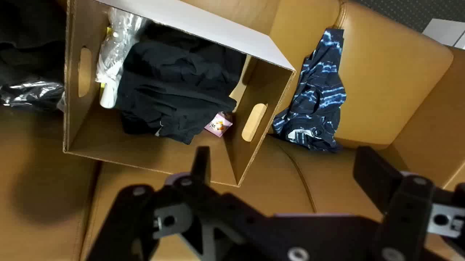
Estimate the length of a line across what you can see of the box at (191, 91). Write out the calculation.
Actual span ≈ 40.0 cm
Endpoints: (65, 89), (283, 93)
Apparent span = √((283 - 65)² + (93 - 89)²) = 218 px
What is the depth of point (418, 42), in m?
0.870
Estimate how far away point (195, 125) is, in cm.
61.2
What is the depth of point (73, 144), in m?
0.570
